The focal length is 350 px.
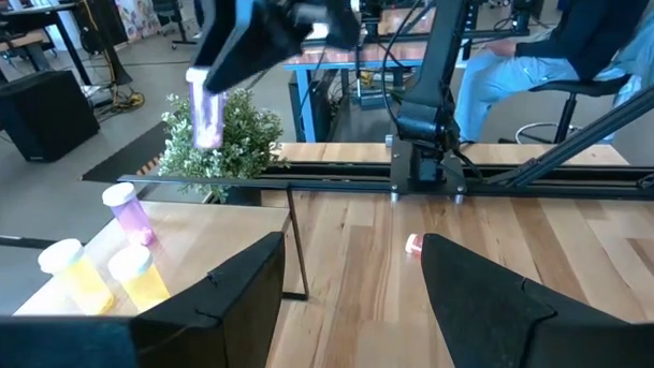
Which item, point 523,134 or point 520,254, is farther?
point 523,134

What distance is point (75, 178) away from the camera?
7.979 ft

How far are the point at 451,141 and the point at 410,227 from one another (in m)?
0.152

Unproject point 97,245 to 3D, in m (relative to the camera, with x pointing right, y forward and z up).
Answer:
(-0.230, 0.346, -0.061)

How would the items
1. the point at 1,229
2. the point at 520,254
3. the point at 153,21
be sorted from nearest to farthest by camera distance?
the point at 520,254
the point at 1,229
the point at 153,21

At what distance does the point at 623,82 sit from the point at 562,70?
0.288 m

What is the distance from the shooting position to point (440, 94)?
1.681 ft

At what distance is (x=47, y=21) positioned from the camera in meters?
3.117

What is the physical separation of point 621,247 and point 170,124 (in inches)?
25.52

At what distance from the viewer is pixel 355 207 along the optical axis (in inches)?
23.08

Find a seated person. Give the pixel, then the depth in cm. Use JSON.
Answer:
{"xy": [542, 47], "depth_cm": 151.4}

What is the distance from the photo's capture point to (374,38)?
1.504 metres

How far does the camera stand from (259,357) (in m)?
0.079

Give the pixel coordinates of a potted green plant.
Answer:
[229, 138]

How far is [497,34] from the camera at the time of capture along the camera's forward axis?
1505mm

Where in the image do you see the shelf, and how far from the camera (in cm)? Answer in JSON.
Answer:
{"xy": [198, 240], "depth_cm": 33.4}

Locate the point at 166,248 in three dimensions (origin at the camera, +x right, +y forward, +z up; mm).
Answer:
(-152, 329, -61)

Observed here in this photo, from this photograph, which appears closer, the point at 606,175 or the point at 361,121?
the point at 606,175

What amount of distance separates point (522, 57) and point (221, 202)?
1.587 meters

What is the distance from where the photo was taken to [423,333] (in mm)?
387
